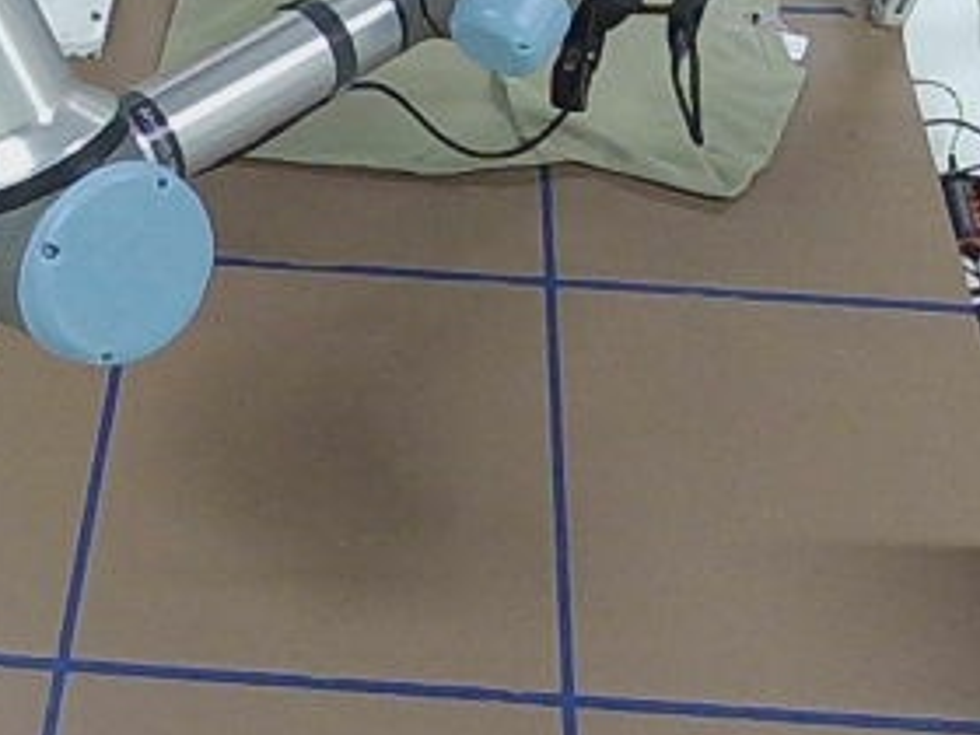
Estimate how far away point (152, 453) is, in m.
1.126
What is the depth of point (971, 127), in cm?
146.1
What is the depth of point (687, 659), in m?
1.025
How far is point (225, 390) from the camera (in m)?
1.163
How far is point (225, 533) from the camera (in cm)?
108.5
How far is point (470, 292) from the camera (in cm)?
122.5
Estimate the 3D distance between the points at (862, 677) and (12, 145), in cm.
77.5
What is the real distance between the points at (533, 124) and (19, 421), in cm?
59.5
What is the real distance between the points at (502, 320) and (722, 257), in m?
0.232
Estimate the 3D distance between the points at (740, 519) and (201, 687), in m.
0.470
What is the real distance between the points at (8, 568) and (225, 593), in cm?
18.1
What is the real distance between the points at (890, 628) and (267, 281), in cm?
60.9
